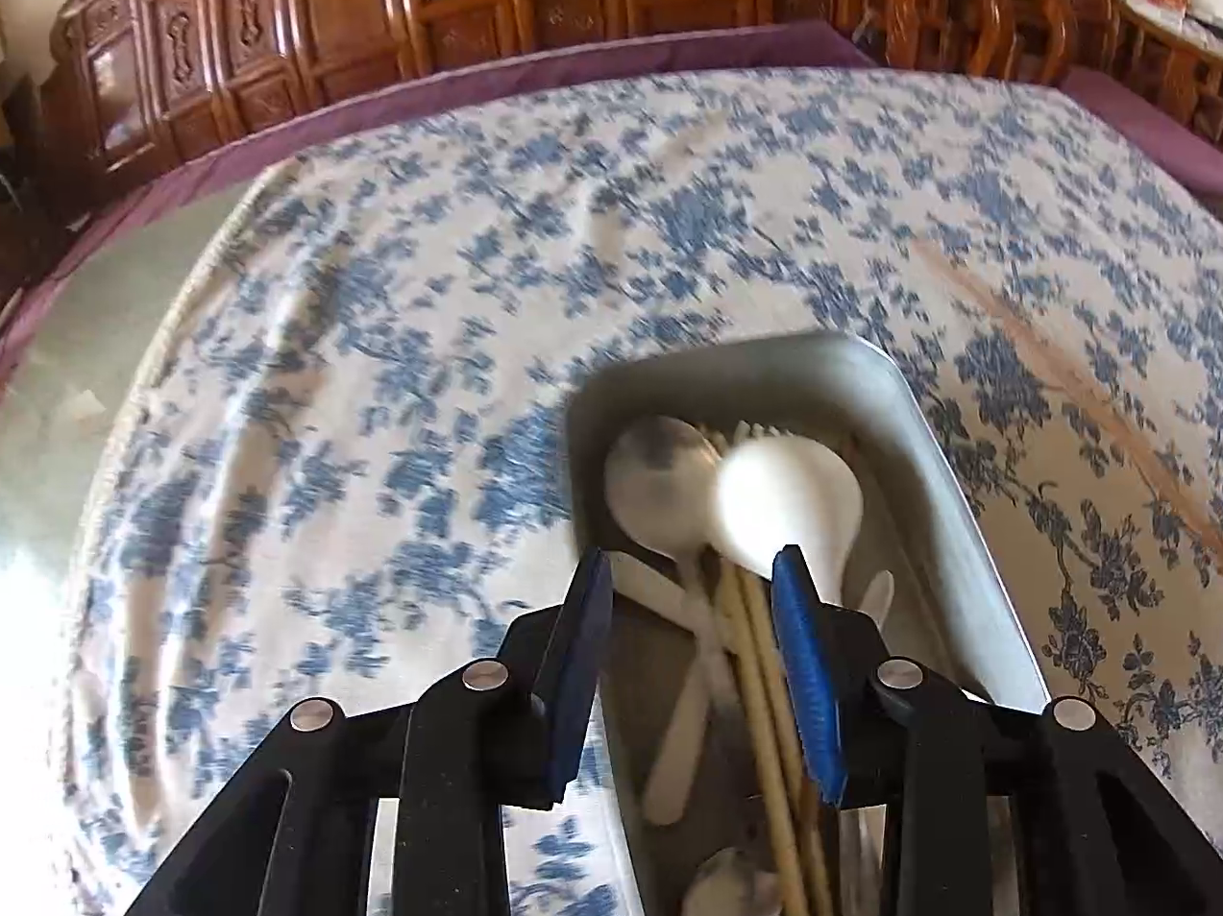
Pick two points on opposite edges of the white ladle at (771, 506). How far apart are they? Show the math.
True size ≈ 5.0 cm
Endpoints: (714, 492), (860, 530)
Size in the image = sqrt((860 - 714)^2 + (530 - 492)^2) = 151 px
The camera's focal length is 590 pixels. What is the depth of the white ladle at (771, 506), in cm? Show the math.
Depth = focal length * true size / size in the image = 590 * 5.0 / 151 = 19.5 cm
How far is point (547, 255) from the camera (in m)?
0.340
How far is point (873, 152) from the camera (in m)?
0.428
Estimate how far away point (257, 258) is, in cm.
36.8
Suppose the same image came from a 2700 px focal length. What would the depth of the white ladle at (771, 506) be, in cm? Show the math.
Depth = focal length * true size / size in the image = 2700 * 5.0 / 151 = 89.4 cm
